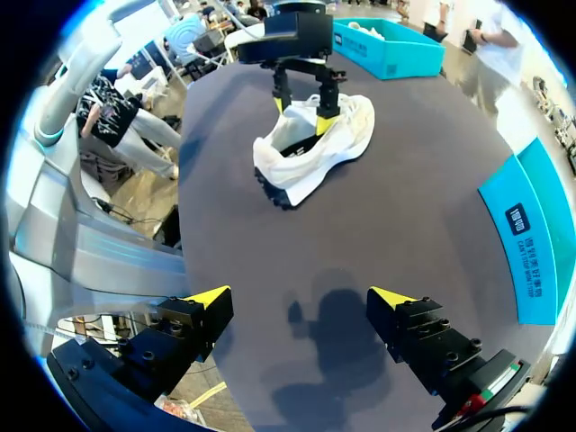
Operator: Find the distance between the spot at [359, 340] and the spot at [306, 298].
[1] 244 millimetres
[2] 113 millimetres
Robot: [2] 113 millimetres
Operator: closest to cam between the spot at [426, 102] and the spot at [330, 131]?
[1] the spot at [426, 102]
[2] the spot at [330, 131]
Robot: [2] the spot at [330, 131]
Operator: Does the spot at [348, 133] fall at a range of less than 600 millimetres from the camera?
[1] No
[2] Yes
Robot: [2] Yes
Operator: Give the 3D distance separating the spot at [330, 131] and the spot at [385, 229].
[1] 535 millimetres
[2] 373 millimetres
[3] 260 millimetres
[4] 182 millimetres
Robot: [4] 182 millimetres
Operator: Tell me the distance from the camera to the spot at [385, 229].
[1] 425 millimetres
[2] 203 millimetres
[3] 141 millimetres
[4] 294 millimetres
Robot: [4] 294 millimetres
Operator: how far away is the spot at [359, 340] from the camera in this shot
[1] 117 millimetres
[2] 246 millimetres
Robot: [2] 246 millimetres
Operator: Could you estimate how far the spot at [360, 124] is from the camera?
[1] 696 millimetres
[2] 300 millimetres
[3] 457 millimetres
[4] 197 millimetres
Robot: [2] 300 millimetres
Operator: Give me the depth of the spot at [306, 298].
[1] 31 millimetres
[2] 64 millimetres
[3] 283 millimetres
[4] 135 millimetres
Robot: [3] 283 millimetres
